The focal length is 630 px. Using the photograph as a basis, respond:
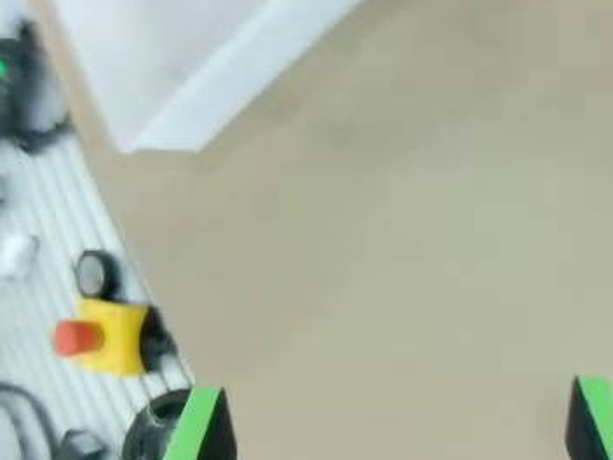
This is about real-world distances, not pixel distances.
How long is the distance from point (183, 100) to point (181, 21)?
13.0cm

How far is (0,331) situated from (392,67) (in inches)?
27.27

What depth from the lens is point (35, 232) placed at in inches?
30.95

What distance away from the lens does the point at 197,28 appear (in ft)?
1.57

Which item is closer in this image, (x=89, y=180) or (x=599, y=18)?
(x=599, y=18)

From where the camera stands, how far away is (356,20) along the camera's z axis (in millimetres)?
411

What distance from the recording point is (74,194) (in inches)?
29.41

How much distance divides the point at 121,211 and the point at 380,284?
237 millimetres

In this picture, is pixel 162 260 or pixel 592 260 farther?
pixel 162 260

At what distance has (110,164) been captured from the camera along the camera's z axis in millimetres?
520

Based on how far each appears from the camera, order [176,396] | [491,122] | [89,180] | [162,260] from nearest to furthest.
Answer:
[491,122]
[162,260]
[176,396]
[89,180]

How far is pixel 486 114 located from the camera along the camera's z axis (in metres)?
0.36

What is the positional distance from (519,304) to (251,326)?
18.7 cm

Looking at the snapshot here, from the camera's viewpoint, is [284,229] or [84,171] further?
[84,171]

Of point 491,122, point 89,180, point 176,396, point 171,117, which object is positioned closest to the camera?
point 491,122

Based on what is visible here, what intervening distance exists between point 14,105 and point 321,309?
0.60 meters

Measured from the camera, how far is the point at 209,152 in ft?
1.53

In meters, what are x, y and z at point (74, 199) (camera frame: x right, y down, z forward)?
(-0.288, -0.036, 0.746)

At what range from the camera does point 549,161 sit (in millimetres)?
344

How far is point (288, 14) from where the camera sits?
0.38m

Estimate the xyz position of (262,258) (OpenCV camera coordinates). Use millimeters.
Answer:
(-31, 20, 438)

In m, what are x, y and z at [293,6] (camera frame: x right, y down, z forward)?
(-0.010, -0.135, 0.367)

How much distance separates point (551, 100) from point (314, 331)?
211 mm
